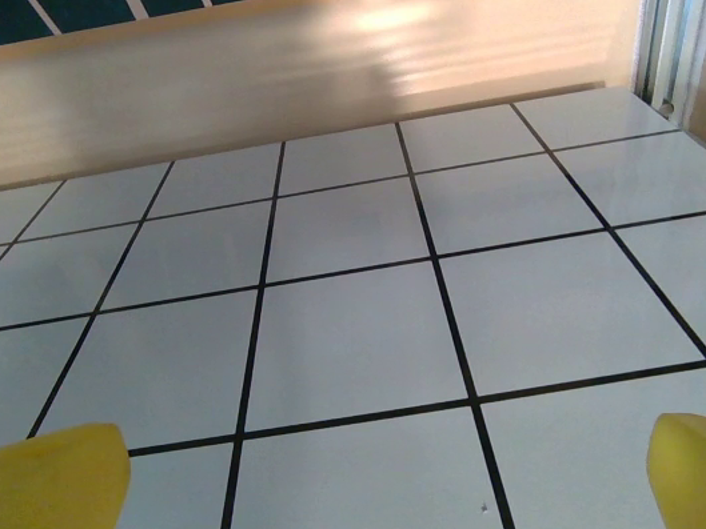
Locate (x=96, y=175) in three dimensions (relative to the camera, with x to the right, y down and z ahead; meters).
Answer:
(-0.235, -0.082, 0.488)

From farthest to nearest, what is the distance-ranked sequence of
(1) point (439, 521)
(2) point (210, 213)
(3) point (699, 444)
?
1. (2) point (210, 213)
2. (1) point (439, 521)
3. (3) point (699, 444)

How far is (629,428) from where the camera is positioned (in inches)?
7.77

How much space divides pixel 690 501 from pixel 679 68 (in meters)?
0.474

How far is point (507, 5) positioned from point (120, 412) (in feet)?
1.375

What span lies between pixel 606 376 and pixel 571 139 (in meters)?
0.225

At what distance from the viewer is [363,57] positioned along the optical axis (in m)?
0.454

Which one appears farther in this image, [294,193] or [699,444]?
[294,193]

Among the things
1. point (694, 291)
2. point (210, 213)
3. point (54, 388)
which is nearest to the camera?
point (694, 291)

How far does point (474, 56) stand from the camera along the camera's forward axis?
0.458 m

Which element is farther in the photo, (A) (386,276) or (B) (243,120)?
(B) (243,120)

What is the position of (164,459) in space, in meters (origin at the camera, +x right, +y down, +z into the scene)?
(-0.079, 0.082, 0.224)

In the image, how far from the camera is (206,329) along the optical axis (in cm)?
28.5

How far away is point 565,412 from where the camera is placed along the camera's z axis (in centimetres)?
20.8

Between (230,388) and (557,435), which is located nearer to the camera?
(557,435)

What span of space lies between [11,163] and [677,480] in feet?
1.845

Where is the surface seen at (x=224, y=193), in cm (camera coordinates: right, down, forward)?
(-9.7, -5.4, 40.4)

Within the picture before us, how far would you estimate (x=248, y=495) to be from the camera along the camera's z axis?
20.5 centimetres

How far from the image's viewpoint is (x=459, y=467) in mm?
198

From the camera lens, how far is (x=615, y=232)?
29.0 cm

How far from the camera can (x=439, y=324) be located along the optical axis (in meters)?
0.258

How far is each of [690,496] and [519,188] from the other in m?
0.282

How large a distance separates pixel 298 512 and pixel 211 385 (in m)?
0.081
